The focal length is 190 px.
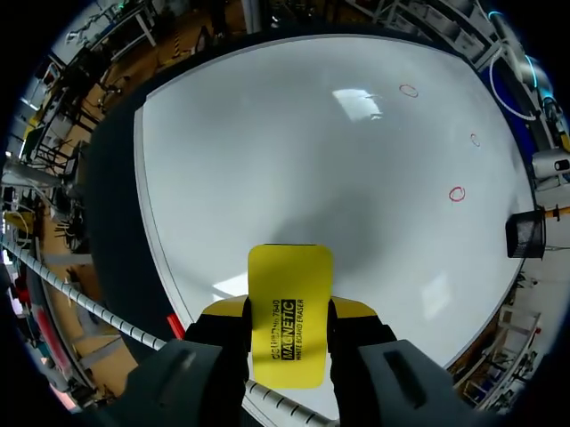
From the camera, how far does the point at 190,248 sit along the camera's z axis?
0.160 meters

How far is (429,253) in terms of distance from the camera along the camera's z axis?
16.2cm

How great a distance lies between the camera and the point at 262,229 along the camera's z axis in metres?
0.163

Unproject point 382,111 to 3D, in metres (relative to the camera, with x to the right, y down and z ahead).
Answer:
(0.111, -0.127, 0.178)

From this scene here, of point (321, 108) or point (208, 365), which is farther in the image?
point (321, 108)

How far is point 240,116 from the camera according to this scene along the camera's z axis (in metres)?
0.175

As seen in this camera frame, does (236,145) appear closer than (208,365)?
No

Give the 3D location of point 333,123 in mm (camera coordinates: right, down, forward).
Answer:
(46, -99, 174)

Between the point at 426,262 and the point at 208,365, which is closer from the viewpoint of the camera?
the point at 208,365

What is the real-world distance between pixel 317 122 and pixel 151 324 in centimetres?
29.6

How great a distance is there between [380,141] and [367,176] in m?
0.047

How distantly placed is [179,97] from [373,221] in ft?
0.915

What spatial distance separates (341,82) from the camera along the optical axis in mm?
182

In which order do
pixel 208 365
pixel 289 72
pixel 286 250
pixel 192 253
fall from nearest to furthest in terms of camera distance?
pixel 208 365 < pixel 286 250 < pixel 192 253 < pixel 289 72

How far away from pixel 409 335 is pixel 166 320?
27.5cm

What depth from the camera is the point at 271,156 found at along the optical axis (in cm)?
17.0

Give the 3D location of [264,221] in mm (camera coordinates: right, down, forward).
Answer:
(-22, 3, 163)

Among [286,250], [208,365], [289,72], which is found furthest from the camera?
[289,72]

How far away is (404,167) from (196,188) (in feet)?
0.713

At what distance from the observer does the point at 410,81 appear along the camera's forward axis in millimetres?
187

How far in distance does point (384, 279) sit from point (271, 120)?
0.641ft

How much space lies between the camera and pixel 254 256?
98mm

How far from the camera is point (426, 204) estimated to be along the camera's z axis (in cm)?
16.7
